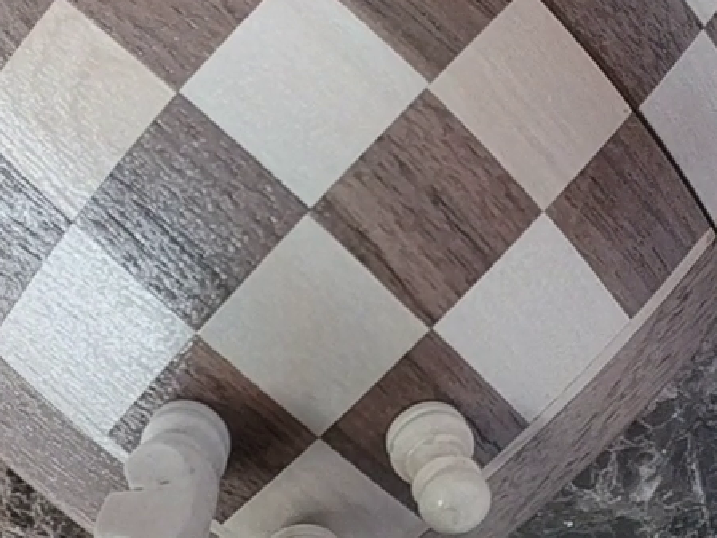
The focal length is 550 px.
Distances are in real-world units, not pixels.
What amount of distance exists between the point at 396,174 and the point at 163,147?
4.0 cm

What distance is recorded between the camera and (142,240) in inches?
3.56

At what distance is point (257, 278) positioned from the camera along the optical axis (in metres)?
0.09

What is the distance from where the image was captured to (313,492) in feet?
0.34

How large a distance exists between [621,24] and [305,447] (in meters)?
0.10

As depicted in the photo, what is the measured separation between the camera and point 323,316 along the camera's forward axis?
0.316 ft

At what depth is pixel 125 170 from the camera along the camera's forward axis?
0.288 feet

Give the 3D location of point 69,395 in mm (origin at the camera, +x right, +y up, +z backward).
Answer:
(-56, -24, -94)

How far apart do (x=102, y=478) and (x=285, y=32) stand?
3.67 inches

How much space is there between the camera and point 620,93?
94mm

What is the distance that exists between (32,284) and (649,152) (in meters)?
0.12

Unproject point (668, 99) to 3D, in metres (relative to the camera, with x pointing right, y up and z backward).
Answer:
(0.063, 0.034, -0.095)

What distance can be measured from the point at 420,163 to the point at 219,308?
0.04m

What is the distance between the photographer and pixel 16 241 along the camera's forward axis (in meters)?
0.09

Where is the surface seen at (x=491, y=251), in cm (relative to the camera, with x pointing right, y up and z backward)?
(2.4, 0.3, -9.7)

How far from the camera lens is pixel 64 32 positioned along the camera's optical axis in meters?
0.08

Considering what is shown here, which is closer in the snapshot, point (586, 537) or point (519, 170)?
point (519, 170)

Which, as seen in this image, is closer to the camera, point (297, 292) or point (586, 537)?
point (297, 292)

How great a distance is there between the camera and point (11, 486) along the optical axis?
12.2 centimetres

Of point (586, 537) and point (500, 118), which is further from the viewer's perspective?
point (586, 537)

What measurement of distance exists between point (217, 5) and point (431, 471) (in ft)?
0.28
